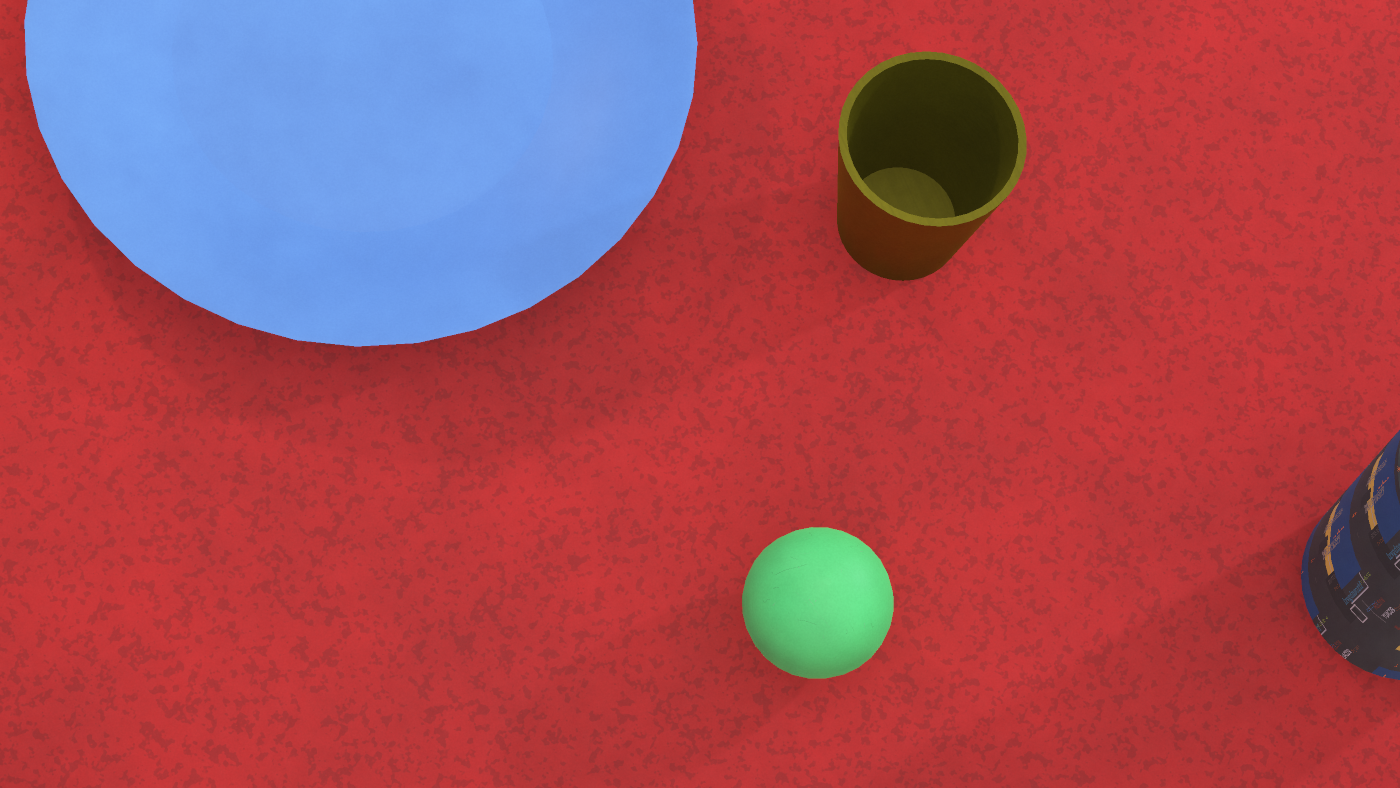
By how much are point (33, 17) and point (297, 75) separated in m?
0.098

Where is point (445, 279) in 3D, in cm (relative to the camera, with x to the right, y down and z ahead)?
(-9.2, -4.1, 125.5)

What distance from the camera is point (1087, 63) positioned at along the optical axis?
1.325 metres

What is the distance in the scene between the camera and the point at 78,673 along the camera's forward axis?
1.207 meters

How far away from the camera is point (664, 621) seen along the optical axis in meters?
1.235

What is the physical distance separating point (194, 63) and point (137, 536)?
0.183m

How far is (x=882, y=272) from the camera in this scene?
4.202 feet

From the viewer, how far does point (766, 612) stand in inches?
47.07

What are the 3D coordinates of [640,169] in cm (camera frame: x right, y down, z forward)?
(-2.2, -8.2, 126.9)

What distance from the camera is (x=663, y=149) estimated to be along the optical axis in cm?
127.0

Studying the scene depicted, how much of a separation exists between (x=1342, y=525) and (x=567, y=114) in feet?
1.057

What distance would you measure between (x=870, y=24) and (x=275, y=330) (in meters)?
0.262

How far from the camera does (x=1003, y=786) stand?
122.6 centimetres

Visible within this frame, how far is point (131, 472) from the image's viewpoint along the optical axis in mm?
1234

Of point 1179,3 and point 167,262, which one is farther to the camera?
point 1179,3

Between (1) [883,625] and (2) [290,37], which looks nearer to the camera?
(1) [883,625]
